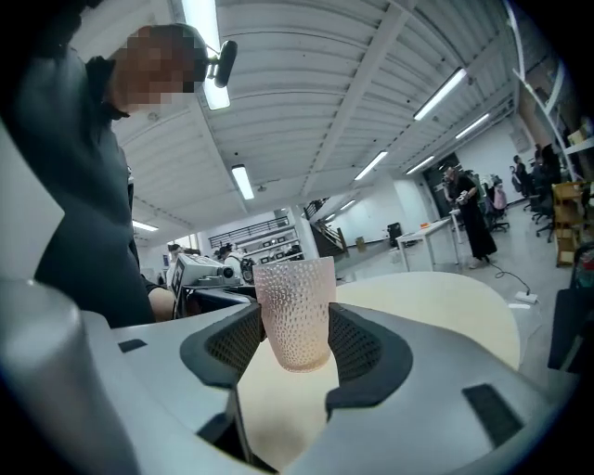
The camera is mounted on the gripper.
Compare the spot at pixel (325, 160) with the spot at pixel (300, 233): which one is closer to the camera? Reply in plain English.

The closer one is the spot at pixel (325, 160).

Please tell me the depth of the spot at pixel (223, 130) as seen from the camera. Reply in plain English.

Roughly 1.63 m.

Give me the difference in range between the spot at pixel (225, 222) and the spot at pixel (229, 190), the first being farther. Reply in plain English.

Something like 1.23 m.

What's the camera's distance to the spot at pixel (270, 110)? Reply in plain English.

That's 1.58 m.

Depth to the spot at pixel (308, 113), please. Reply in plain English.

Close to 1.79 m.

